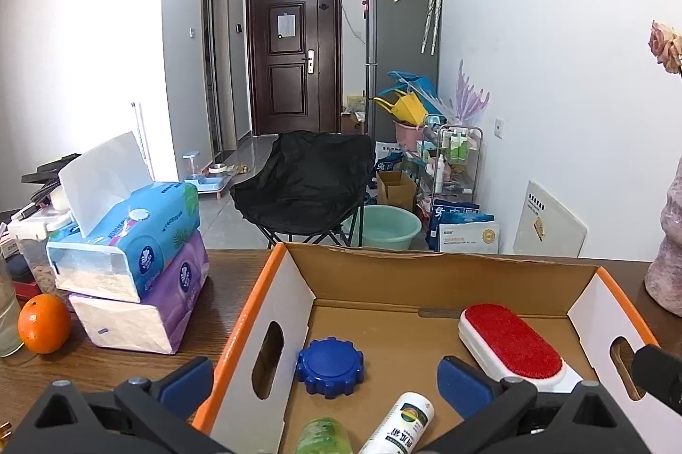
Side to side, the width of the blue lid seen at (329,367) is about 5.4 cm.
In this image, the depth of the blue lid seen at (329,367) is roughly 26.7 cm.
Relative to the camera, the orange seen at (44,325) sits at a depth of 26.6 cm.
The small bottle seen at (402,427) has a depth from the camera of 20.7 cm.
